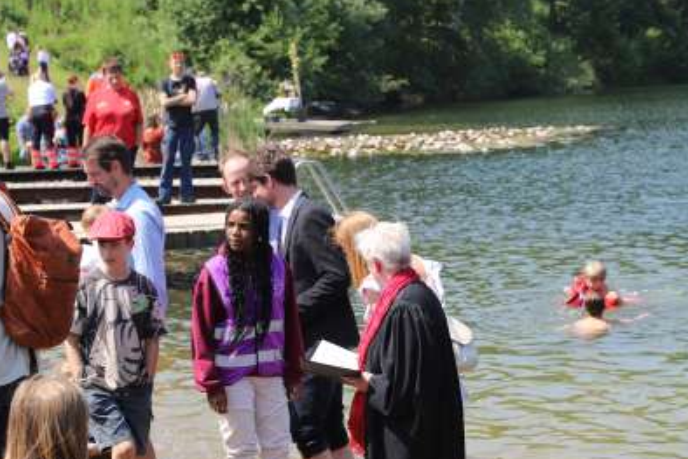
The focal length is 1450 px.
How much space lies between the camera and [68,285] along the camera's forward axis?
5.89 meters

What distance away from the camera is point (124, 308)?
24.4ft

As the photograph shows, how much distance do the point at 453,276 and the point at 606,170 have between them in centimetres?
1428

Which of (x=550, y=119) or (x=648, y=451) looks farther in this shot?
(x=550, y=119)

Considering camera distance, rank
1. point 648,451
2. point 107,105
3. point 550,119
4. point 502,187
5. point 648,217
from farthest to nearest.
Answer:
point 550,119 → point 502,187 → point 648,217 → point 107,105 → point 648,451

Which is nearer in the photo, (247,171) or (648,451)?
(247,171)

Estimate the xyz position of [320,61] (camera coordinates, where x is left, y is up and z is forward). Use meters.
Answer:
(0.88, 6.28, 54.46)

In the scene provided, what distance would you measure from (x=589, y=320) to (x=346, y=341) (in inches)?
274

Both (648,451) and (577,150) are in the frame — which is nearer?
(648,451)

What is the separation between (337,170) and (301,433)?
2671 centimetres

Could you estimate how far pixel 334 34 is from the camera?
5636 cm

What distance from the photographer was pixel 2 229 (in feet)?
19.2

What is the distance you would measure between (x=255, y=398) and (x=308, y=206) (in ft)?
3.66

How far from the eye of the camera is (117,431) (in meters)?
7.42

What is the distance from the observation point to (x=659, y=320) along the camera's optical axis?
49.0 feet

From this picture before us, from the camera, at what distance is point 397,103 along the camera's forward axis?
60981 mm

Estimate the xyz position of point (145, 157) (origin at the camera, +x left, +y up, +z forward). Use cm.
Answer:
(302, 109, 2223)

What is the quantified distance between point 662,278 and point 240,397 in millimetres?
11228

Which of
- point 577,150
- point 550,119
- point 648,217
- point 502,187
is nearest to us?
point 648,217

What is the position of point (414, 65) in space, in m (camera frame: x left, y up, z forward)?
(-3.14, 7.27, 64.29)

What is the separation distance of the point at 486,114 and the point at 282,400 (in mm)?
46451

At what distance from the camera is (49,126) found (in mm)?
20921

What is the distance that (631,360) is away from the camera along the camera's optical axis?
1311 cm
